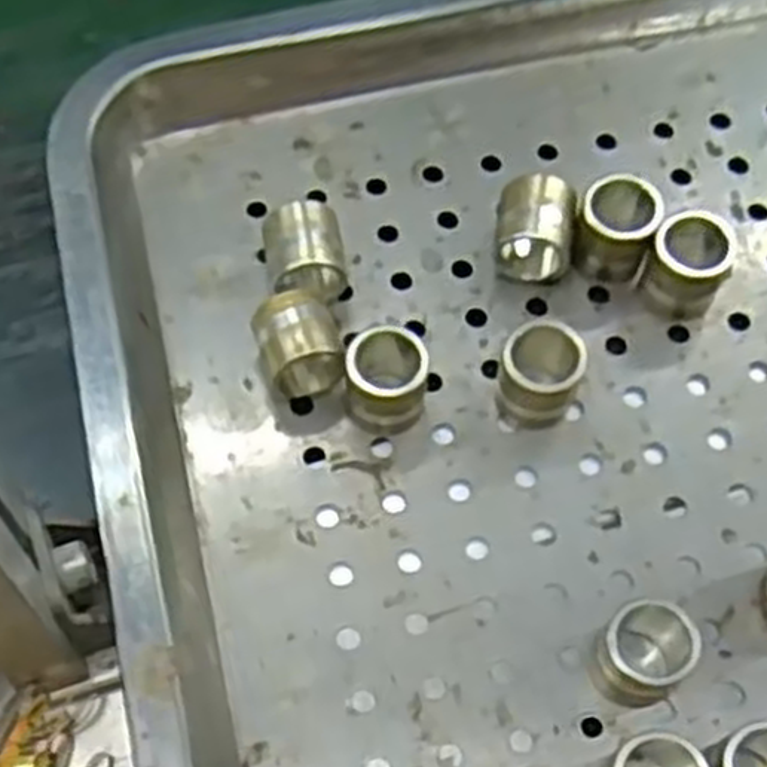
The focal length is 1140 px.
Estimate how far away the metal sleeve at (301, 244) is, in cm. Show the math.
Endpoints: (318, 199), (319, 299)
Physical size ≈ 2.6 cm
Size in pixels = sqrt((319 - 318)^2 + (299 - 199)^2) = 100 px
Depth = focal length * physical size / size in pixels = 1140 * 2.6 / 100 = 29.6 cm
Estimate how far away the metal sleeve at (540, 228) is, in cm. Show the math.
Endpoints: (535, 172), (535, 285)
Physical size ≈ 3.0 cm
Size in pixels = 285 - 172 = 113 px
Depth = focal length * physical size / size in pixels = 1140 * 3.0 / 113 = 30.3 cm
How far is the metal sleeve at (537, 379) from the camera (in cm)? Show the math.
Endpoints: (542, 319), (542, 426)
Physical size ≈ 2.6 cm
Size in pixels = 426 - 319 = 107 px
Depth = focal length * physical size / size in pixels = 1140 * 2.6 / 107 = 27.7 cm
